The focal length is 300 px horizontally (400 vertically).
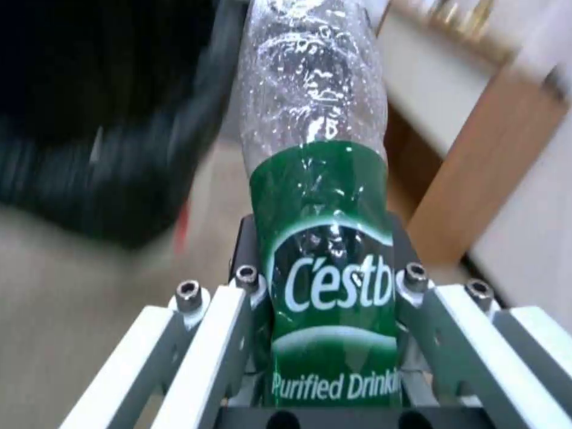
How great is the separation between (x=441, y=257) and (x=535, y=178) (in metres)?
0.283

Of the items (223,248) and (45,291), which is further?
(223,248)

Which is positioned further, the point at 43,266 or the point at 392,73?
the point at 392,73

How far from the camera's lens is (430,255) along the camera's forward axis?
847 millimetres

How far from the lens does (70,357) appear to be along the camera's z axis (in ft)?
1.464

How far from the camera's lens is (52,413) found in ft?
1.307

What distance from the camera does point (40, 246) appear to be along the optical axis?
540mm

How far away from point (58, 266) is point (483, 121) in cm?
88.6

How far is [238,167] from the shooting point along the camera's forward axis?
0.892 metres

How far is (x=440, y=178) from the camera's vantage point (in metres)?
0.694

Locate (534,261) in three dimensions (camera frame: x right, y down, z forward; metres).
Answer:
(0.666, 0.094, 0.782)

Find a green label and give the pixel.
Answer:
(325, 281)

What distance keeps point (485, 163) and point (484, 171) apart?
0.066 ft

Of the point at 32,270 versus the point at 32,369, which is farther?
the point at 32,270

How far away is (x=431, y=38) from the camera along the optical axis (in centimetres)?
71.6

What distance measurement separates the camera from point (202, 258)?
25.11 inches

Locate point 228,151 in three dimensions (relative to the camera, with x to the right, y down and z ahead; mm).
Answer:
(-180, -149, 928)

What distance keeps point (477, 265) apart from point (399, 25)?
23.20 inches
